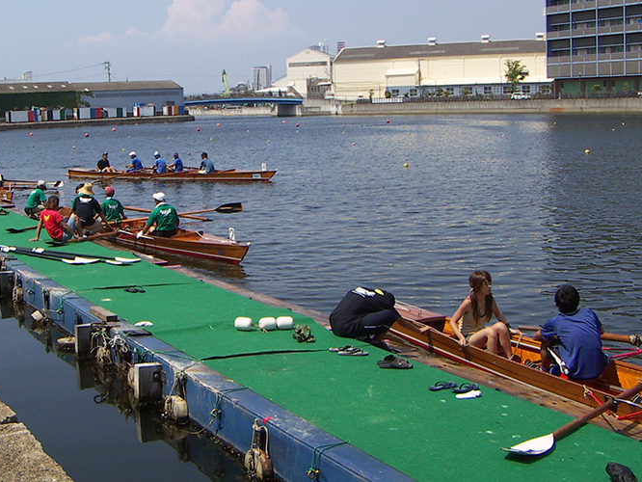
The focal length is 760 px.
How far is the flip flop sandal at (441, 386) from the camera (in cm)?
880.5
